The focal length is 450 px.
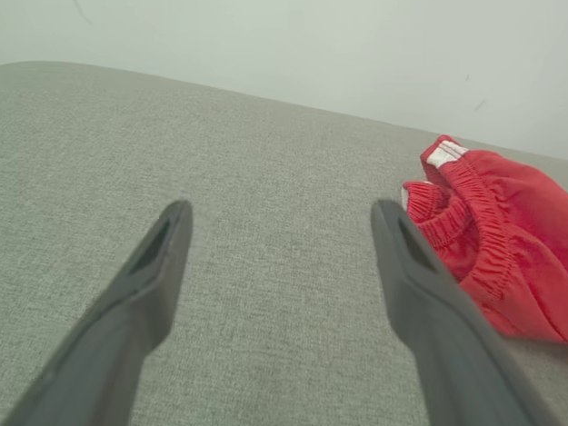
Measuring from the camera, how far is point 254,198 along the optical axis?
29.7cm

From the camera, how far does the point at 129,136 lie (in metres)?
0.338

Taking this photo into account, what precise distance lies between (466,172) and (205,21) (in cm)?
46.1

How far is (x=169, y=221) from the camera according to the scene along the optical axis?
0.318 ft

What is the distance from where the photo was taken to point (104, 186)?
0.923ft

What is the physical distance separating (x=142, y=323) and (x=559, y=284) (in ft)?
0.747

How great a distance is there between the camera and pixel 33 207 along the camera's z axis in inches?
10.10

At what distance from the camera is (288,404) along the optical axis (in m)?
0.195

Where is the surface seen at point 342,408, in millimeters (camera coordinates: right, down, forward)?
(26, 87, 197)

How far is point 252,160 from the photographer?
1.112 feet

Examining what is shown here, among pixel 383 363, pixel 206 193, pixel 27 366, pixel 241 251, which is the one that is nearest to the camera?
pixel 27 366

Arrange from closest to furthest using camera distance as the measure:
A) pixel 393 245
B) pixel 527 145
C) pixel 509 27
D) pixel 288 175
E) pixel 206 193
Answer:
pixel 393 245
pixel 206 193
pixel 288 175
pixel 509 27
pixel 527 145

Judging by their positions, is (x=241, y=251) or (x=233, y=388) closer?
(x=233, y=388)

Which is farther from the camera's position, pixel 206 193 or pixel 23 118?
pixel 23 118

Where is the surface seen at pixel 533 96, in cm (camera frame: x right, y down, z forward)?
(37.2, -17.4, 64.4)

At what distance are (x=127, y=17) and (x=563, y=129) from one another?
26.43 inches

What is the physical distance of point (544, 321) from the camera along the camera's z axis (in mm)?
230

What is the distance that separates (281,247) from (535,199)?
0.150 m

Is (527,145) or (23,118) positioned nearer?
(23,118)

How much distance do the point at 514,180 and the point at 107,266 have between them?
242mm

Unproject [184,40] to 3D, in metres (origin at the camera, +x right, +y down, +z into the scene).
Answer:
(-0.141, -0.249, 0.616)

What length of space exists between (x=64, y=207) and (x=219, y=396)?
0.493 ft

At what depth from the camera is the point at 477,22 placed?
59.1cm
